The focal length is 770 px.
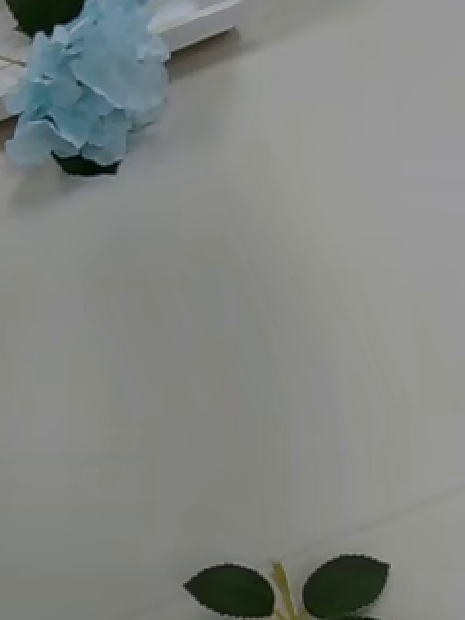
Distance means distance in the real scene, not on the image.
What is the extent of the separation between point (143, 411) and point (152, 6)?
0.515m

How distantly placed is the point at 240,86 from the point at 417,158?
7.58 inches

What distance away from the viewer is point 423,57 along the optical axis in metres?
0.660

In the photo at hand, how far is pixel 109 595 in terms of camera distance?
386 mm

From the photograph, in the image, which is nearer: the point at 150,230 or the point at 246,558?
the point at 246,558

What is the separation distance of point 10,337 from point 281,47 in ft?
1.211

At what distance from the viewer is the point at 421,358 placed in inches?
17.68

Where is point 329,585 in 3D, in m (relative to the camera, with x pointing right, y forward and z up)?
(0.047, 0.358, -0.133)

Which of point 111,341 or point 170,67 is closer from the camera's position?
point 111,341

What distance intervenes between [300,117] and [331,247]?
0.160 meters

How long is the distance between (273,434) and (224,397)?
0.042 meters

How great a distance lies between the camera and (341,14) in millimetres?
738

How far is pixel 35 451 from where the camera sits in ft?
1.522

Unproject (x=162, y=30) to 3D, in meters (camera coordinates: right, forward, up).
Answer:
(-0.063, 0.711, 0.245)

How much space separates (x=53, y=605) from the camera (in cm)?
38.9

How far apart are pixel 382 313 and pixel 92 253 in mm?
228

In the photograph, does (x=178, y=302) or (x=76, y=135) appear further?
(x=76, y=135)

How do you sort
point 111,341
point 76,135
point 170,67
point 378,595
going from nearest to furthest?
point 378,595 → point 111,341 → point 76,135 → point 170,67

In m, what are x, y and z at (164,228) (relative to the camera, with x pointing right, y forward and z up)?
(-0.052, 0.586, 0.060)

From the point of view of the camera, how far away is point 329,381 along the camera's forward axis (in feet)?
1.483

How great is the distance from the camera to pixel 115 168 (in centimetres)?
65.4

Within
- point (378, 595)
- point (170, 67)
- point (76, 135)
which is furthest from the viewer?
point (170, 67)

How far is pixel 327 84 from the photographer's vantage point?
0.664 m
